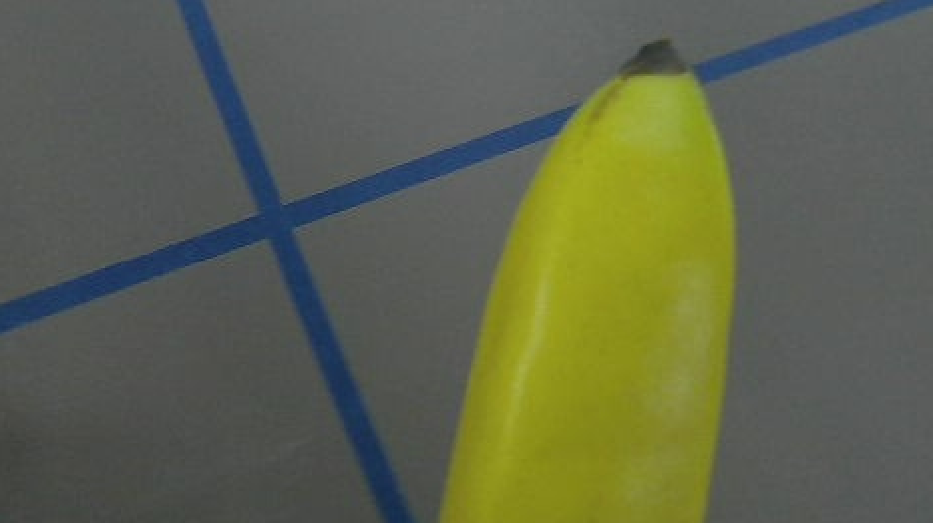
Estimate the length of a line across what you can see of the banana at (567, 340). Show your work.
Actual span ≈ 3.7 cm
Edge pixels: (481, 328), (725, 363)
Apparent span = √((725 − 481)² + (363 − 328)²) = 246 px
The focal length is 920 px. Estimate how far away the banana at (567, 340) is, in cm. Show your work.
Depth = focal length × actual span ÷ apparent span = 920 × 3.7 ÷ 246 = 13.8 cm
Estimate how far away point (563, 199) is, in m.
0.144
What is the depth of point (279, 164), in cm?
37.3
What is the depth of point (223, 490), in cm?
32.9
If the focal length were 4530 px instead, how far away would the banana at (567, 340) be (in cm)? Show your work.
Depth = focal length × actual span ÷ apparent span = 4530 × 3.7 ÷ 246 = 68.1 cm
